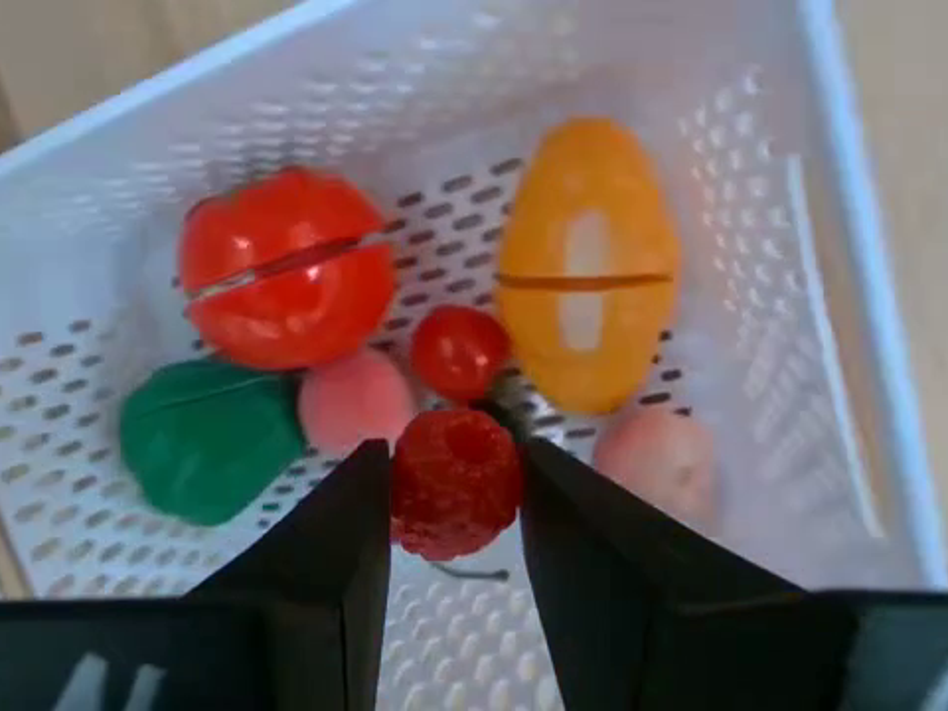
Measured from the camera, the red berry at (451, 480) is 3.8 in away.
Measured from the camera, the small red ball at (457, 350) is 6.7 in away.
Measured from the camera, the red tomato at (285, 267) is 5.9 in away.
